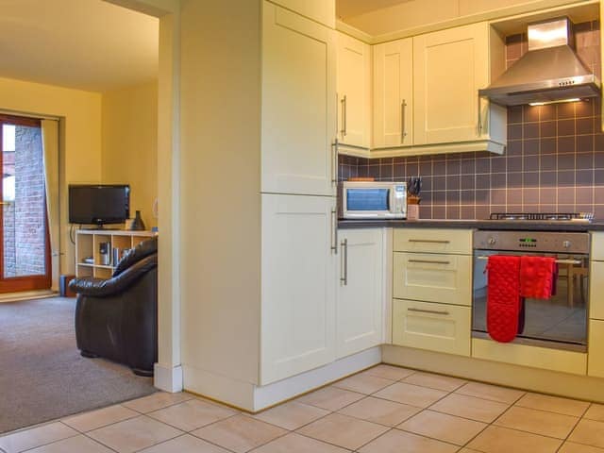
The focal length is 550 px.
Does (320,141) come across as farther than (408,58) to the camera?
No

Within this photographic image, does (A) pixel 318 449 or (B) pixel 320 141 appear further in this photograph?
(B) pixel 320 141

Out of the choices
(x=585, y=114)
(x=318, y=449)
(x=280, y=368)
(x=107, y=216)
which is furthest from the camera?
(x=107, y=216)

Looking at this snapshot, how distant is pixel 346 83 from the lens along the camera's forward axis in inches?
148

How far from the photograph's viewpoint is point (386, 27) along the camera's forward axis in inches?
169

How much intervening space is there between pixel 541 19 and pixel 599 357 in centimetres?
206

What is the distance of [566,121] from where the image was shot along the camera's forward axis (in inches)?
138

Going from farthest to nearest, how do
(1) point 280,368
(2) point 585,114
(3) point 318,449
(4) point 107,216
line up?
(4) point 107,216, (2) point 585,114, (1) point 280,368, (3) point 318,449

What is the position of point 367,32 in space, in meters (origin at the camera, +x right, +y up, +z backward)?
(0.53, 1.56, -4.41)

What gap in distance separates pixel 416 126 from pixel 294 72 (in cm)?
131

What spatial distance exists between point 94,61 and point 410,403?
4571 mm

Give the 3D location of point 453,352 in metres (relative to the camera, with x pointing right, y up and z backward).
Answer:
(0.91, -0.76, -3.29)

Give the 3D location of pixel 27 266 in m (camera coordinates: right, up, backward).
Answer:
(-3.33, -0.49, -6.65)

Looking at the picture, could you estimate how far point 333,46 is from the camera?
309 cm

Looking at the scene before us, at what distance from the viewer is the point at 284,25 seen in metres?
2.75

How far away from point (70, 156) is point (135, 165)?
0.84 meters

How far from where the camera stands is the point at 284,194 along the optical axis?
274cm

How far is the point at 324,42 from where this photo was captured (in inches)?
119

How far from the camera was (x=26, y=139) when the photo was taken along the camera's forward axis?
260 inches

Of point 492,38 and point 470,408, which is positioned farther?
point 492,38

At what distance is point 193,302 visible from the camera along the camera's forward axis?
9.66 ft

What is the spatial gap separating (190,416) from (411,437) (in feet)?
3.40

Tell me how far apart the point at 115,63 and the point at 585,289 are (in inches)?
189
